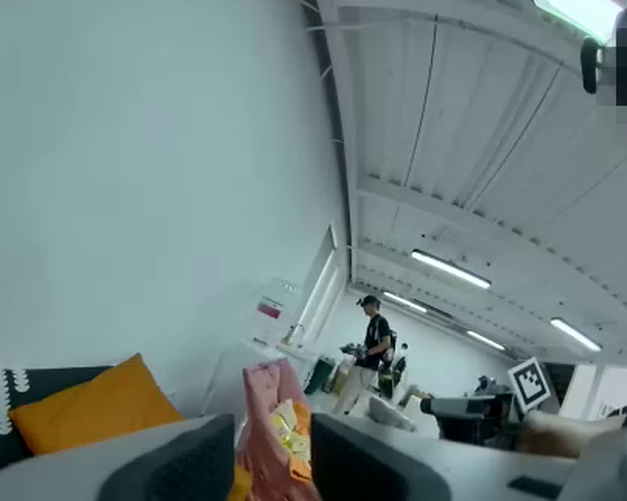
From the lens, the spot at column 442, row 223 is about 278.3 centimeters away.
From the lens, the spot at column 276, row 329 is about 135.7 centimeters away.
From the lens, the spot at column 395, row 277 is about 522.9 centimeters away.
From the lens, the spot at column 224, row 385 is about 124.3 centimeters away.
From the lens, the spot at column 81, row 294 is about 48.3 centimeters away.
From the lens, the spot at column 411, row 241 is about 356.0 centimeters away.
